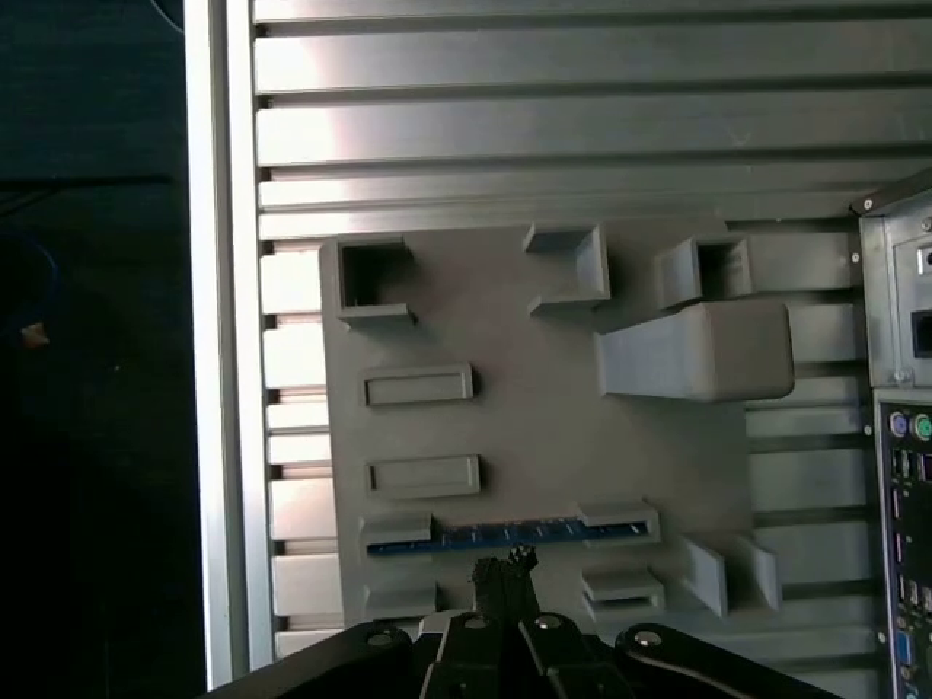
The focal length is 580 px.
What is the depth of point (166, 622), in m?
1.079
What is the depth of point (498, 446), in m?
0.299
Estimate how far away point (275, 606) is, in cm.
30.1
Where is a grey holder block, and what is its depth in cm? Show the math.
Location: (725, 350)
Edge pixels: (691, 307), (697, 401)
Apparent span = sqrt((697 - 691)^2 + (401 - 307)^2) = 94 px
Real span ≈ 2.8 cm
Depth = focal length * real span / apparent span = 580 * 2.8 / 94 = 17.3 cm
